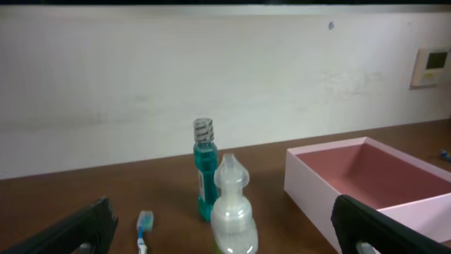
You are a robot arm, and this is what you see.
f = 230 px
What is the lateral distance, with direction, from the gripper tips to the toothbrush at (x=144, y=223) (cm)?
13.6 left
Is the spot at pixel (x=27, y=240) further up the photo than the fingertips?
no
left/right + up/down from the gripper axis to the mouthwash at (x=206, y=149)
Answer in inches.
1.2 left; 4.7 down
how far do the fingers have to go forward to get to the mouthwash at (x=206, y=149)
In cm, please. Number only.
24.2
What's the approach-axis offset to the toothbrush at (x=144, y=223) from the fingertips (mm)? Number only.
201
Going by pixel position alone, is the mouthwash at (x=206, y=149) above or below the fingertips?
above
